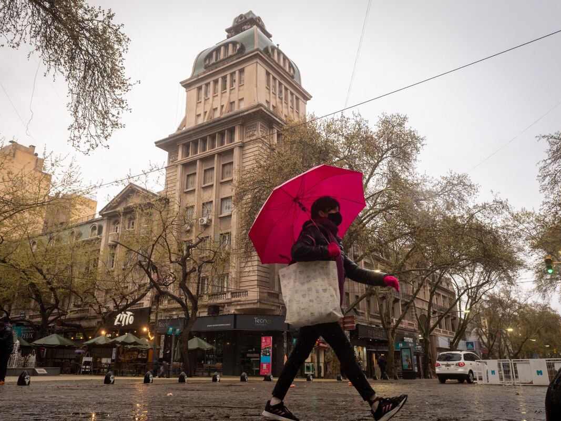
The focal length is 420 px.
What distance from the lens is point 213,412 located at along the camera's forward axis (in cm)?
421

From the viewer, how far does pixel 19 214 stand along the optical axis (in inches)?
783

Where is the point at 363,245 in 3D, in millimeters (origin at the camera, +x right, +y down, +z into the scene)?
(4373, 1841, 22253)

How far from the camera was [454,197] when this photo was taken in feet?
74.9

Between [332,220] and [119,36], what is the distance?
21.2ft

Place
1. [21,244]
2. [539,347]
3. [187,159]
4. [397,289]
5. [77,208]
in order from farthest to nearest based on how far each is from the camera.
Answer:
[539,347] > [187,159] > [21,244] > [77,208] > [397,289]

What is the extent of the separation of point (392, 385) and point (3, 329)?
39.2 ft

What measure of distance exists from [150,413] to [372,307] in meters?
39.4

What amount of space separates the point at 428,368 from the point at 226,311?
16.8 m

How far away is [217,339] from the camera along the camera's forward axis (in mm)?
29486

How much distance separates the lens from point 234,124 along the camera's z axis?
3366 cm

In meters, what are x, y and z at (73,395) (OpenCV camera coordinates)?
(-3.19, 2.85, 6.38)

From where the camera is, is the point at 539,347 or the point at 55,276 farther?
the point at 539,347

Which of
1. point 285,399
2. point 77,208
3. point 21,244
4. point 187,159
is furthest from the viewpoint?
point 187,159

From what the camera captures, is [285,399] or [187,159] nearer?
[285,399]

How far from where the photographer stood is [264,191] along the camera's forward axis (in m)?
21.5

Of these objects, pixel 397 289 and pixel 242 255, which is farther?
pixel 242 255

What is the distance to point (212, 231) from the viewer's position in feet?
104

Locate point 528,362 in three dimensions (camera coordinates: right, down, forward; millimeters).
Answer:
(10117, 6222, 17439)

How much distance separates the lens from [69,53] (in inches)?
310

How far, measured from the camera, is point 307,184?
392 centimetres

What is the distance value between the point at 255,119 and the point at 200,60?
12034 mm

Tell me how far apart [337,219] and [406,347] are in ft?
139
